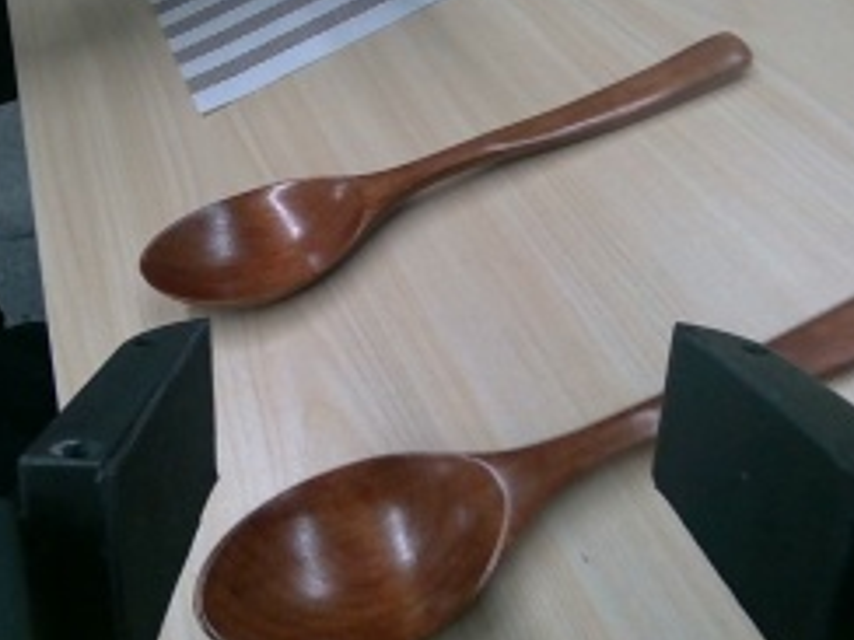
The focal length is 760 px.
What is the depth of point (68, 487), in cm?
6.6
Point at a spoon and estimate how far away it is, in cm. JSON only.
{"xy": [355, 564], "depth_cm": 15.5}
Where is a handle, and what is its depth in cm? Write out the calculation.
Location: (712, 61)
Edge pixels: (392, 194), (748, 48)
Apparent span = √((748 − 392)² + (194 − 48)²) = 385 px
Actual span ≈ 11.0 cm
Depth = focal length × actual span / apparent span = 760 × 11.0 / 385 = 21.7 cm
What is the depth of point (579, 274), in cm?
19.5
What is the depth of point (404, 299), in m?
0.206
